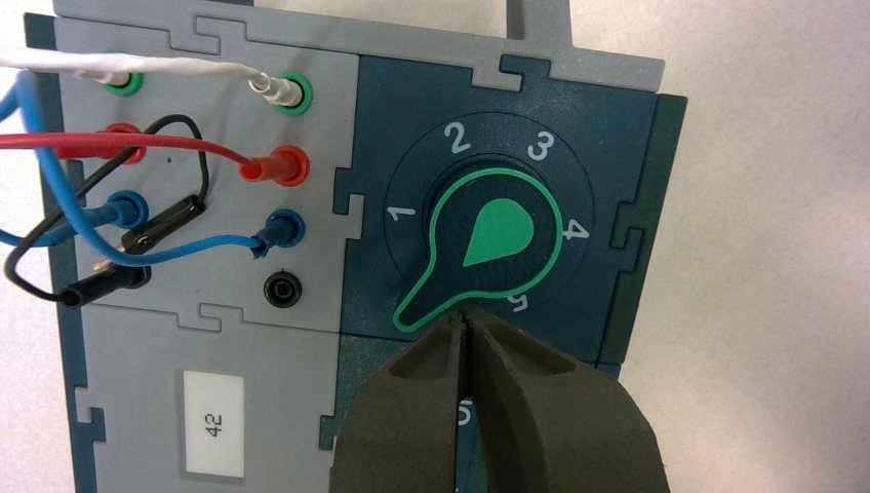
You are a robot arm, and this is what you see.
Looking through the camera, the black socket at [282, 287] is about 164 mm away.
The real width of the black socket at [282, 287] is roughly 13 mm.
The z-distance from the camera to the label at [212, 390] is 177 mm.
